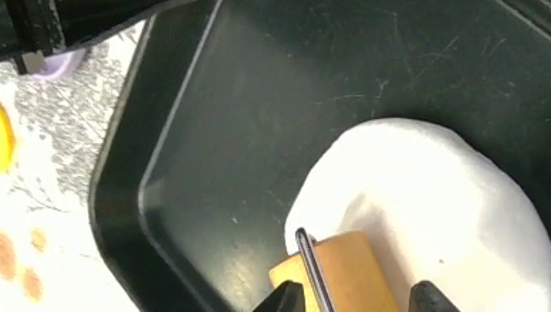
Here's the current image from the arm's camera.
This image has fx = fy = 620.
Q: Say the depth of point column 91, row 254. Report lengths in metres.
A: 0.403
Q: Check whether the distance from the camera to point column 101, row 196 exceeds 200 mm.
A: Yes
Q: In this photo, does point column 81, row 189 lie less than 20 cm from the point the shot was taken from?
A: No
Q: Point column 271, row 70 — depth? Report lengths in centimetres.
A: 28.9
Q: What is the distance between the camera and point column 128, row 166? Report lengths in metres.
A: 0.353
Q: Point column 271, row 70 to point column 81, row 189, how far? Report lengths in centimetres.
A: 17.4
